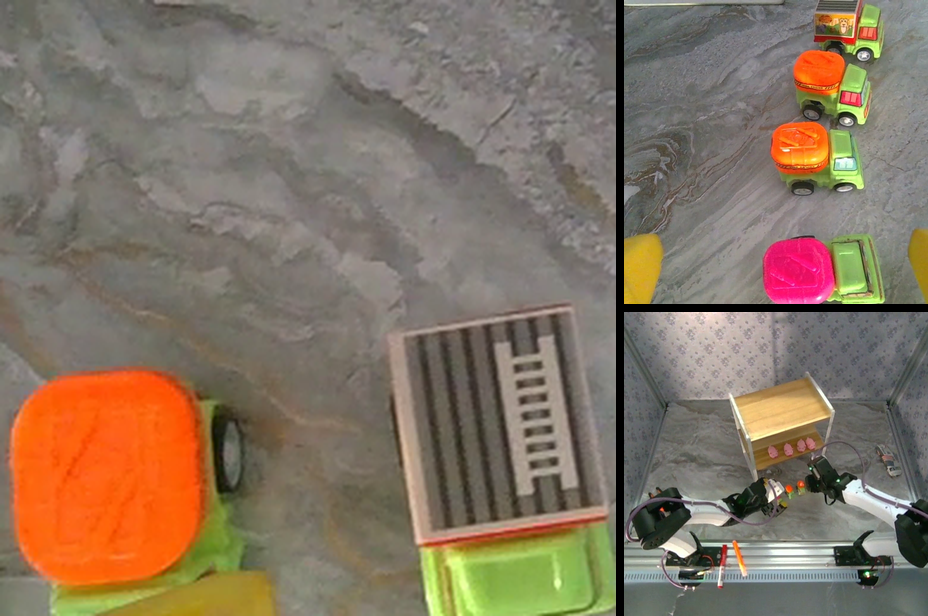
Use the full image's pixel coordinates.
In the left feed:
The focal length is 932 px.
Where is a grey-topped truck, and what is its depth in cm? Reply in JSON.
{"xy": [498, 457], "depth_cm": 12.3}
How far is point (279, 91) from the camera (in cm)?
17.0
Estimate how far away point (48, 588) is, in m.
0.160
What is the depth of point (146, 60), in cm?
17.2
